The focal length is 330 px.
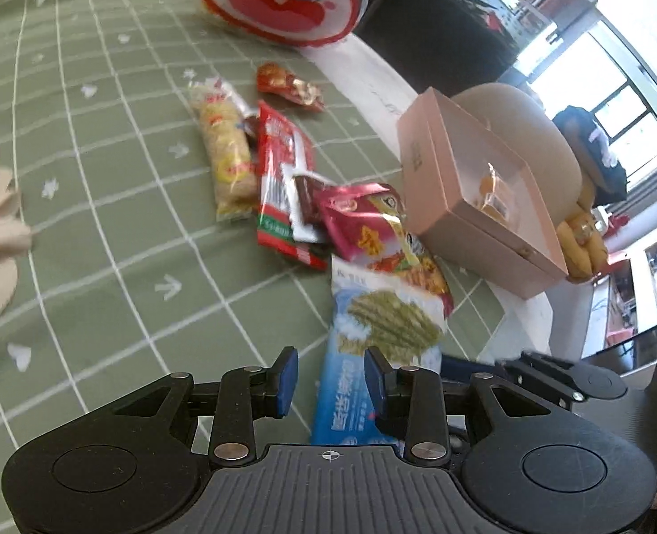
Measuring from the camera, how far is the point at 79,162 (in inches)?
6.80

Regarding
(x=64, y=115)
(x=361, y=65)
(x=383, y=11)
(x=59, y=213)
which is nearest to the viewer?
(x=59, y=213)

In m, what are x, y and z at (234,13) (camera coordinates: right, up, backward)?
(-0.109, 0.297, -0.296)

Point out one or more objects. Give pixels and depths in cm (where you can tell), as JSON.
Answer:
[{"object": "red-and-orange snack bag", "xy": [373, 233], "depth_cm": 23.5}, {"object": "yellow cracker pack", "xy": [230, 156], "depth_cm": 21.1}, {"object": "large red-and-white cartoon-face bag", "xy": [279, 10], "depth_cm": 30.5}, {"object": "small red candy packet", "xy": [290, 85], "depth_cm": 29.3}, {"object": "small orange packet", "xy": [491, 192], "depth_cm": 34.7}, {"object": "pink box", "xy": [467, 188]}]

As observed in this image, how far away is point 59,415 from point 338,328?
0.530ft

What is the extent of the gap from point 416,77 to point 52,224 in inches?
88.19

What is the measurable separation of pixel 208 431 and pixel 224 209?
13.2cm

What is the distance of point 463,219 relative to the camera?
0.852ft

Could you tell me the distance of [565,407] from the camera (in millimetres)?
146

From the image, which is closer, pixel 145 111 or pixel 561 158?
pixel 145 111

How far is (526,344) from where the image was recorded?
32.2cm

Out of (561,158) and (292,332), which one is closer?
(292,332)

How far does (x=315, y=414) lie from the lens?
0.170m

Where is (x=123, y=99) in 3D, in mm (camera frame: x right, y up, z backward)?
(-168, 138, -211)

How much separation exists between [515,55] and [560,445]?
81.76 inches

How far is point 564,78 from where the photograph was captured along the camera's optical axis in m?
2.852

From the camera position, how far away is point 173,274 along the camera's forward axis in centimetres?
17.7

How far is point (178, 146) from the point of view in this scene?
21.8 cm
